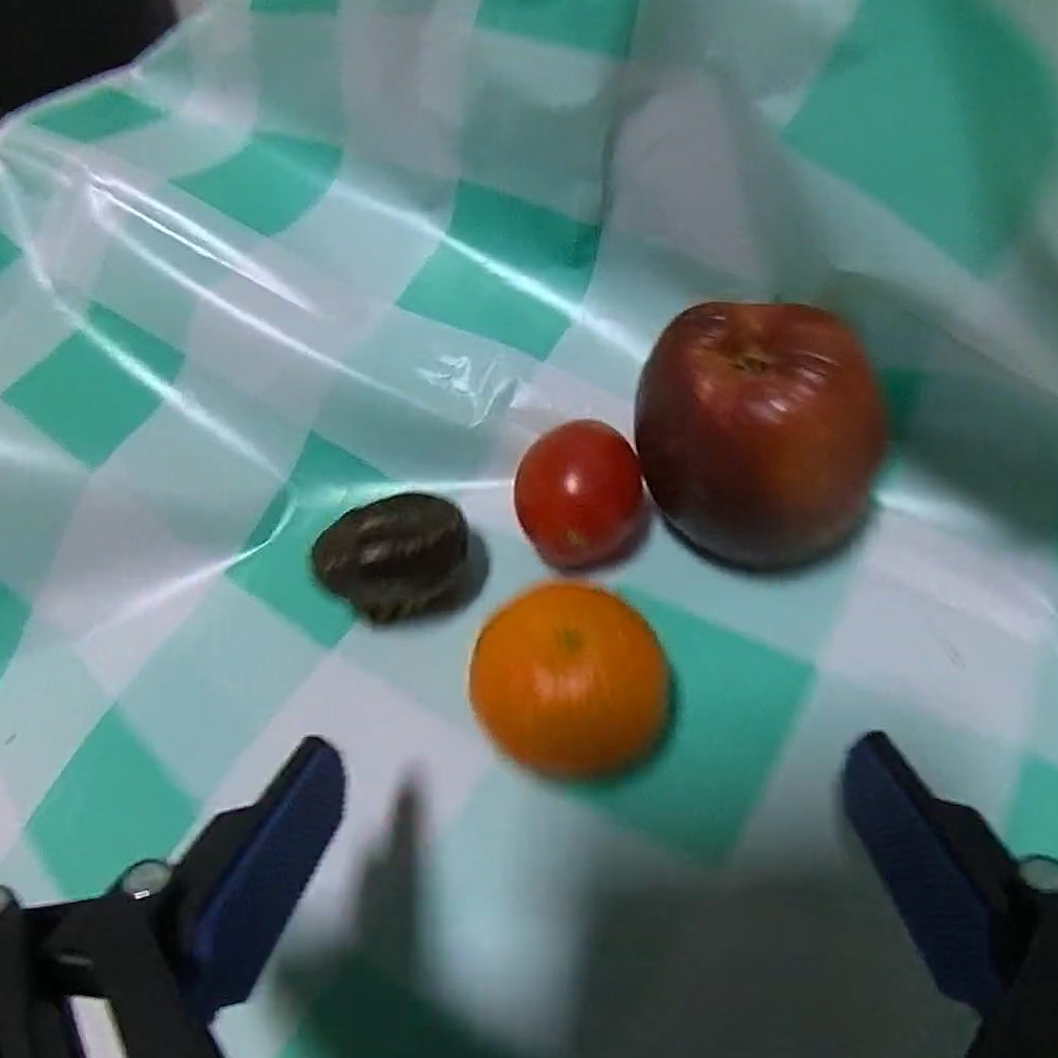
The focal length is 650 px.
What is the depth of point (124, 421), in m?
0.169
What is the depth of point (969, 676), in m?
0.144
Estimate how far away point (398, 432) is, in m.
0.190
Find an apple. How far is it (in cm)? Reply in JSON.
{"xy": [759, 430], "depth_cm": 13.5}
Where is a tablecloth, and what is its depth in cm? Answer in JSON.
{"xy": [106, 378], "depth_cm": 16.8}
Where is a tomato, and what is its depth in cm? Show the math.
Pixel: (580, 495)
Opposite edges: (562, 424), (597, 568)
Size in pixels = √((597 - 562)² + (568 - 424)²) = 148 px
Real size ≈ 3.8 cm
Depth = focal length · real size / size in pixels = 650 · 3.8 / 148 = 16.7 cm
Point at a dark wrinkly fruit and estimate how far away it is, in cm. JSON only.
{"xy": [399, 557], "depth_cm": 15.0}
